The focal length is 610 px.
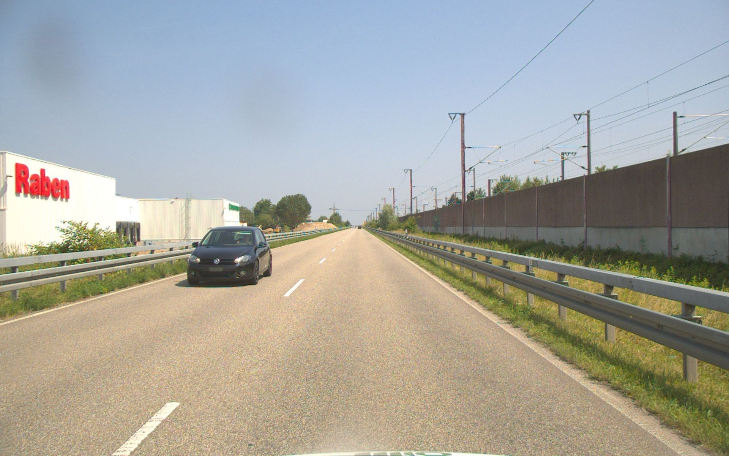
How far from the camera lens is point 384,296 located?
13438 mm

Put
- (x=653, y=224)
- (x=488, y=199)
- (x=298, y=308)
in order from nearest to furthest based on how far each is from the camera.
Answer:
(x=298, y=308) → (x=653, y=224) → (x=488, y=199)

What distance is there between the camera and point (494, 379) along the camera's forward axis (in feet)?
20.6

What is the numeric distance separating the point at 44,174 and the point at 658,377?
5454 centimetres

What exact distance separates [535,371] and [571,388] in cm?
77

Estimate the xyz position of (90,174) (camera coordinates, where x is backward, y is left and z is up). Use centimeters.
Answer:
(-6223, 2841, 477)

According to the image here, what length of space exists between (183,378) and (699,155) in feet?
56.7

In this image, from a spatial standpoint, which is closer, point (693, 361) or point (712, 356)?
point (712, 356)

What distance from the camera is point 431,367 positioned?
6726mm

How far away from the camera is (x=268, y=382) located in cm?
607

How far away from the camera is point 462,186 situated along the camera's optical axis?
197ft

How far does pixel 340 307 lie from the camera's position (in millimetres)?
11549

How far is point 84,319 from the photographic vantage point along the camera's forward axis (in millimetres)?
10025

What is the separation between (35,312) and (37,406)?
6.43m

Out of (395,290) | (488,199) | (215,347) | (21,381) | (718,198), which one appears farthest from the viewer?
(488,199)

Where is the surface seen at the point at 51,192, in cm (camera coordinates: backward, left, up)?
(-5264, 2737, 259)

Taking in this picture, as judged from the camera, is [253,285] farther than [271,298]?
Yes

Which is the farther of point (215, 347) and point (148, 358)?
point (215, 347)

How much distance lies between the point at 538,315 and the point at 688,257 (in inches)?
430

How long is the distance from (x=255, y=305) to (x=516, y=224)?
30384 millimetres

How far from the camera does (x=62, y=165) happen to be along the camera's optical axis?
55404 millimetres

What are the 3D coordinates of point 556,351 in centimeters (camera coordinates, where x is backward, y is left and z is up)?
(-761, -230, -150)

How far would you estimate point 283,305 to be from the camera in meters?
11.7
